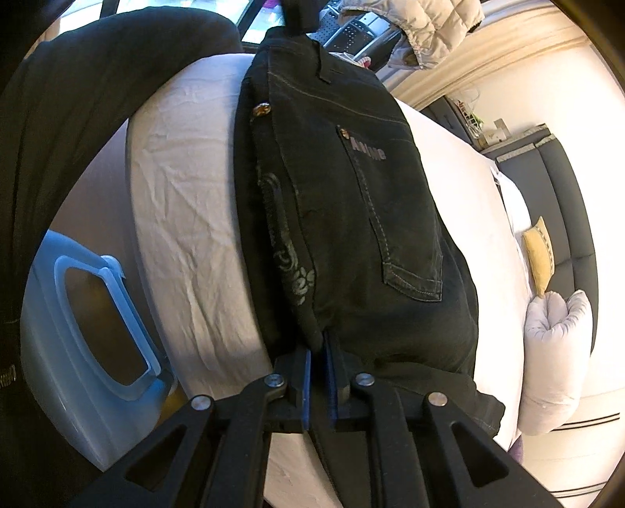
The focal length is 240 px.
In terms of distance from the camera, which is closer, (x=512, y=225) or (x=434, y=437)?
(x=434, y=437)

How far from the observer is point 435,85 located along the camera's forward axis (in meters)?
1.081

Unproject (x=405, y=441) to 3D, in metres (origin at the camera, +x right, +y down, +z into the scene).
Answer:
(0.023, 0.044, 0.047)

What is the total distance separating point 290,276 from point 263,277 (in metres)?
0.015

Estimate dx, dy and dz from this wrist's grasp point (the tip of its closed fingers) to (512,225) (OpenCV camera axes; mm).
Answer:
(1044, -268, 823)

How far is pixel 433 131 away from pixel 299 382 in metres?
0.516

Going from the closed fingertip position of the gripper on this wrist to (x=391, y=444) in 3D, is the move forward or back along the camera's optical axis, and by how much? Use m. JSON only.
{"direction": "back", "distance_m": 0.083}

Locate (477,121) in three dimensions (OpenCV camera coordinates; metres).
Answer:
(1.134, -1.036, 1.166)

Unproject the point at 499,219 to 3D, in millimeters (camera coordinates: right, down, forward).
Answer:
(660, -178, 672)

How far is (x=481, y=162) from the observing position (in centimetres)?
79.9

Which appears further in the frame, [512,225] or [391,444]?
[512,225]

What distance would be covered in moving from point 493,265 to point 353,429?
53.4 cm

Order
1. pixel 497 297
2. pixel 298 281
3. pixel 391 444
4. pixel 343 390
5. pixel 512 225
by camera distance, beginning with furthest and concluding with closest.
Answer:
pixel 512 225 > pixel 497 297 > pixel 298 281 > pixel 343 390 > pixel 391 444

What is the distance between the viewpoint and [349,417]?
6.3 centimetres

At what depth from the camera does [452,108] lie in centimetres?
117.0

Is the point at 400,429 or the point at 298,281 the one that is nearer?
the point at 400,429

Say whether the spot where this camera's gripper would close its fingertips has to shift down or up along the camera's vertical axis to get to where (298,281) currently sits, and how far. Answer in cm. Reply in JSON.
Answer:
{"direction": "up", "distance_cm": 3.1}

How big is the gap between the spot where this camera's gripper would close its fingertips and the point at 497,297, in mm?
484

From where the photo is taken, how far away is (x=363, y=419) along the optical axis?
2.47 inches

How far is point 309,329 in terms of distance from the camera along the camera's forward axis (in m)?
0.105

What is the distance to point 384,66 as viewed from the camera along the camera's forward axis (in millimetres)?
1077

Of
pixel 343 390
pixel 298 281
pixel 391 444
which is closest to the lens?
pixel 391 444

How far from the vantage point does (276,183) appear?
10.1 centimetres

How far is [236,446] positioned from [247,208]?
0.099 m

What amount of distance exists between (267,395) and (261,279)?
55 millimetres

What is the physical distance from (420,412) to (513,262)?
99.9cm

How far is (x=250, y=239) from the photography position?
111mm
